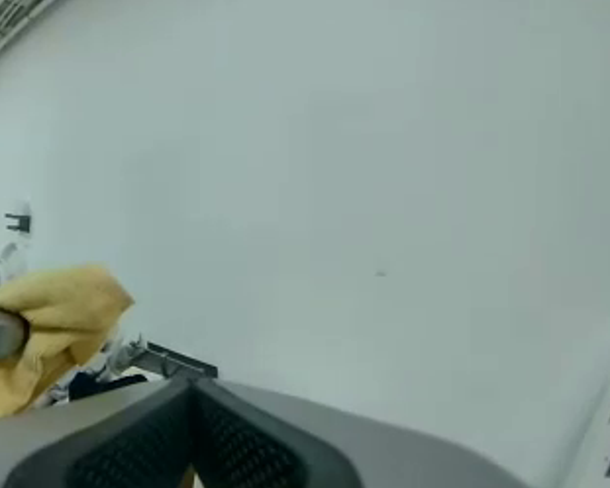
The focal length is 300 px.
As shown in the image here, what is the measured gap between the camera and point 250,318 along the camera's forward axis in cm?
78.6

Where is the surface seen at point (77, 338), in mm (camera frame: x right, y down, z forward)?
(-116, 53, 121)

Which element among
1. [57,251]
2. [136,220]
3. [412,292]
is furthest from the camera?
[57,251]

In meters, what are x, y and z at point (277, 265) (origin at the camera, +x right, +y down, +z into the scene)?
(-0.068, 0.055, 0.764)

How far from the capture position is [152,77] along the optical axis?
2.826 ft

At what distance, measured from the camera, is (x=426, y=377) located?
2.222 feet

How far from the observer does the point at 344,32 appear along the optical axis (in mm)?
701

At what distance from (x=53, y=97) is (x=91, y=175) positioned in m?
0.635

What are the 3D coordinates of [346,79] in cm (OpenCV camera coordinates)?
(12.1, -39.7, 70.7)

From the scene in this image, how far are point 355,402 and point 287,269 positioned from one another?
37.1 cm

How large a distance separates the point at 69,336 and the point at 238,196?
0.697 m

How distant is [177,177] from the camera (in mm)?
838

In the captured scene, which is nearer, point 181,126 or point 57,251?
point 181,126

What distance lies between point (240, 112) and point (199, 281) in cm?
50.3

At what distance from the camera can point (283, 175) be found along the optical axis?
75.6cm

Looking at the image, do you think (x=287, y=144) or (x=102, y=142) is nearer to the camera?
(x=287, y=144)

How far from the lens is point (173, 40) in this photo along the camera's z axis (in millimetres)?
834

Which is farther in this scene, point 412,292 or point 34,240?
point 34,240

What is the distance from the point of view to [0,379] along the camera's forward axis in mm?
95

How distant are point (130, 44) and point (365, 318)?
1.261 meters

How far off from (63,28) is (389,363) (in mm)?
2086

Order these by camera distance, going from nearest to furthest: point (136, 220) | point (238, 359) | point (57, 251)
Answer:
point (238, 359) → point (136, 220) → point (57, 251)

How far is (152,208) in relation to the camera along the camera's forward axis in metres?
0.870
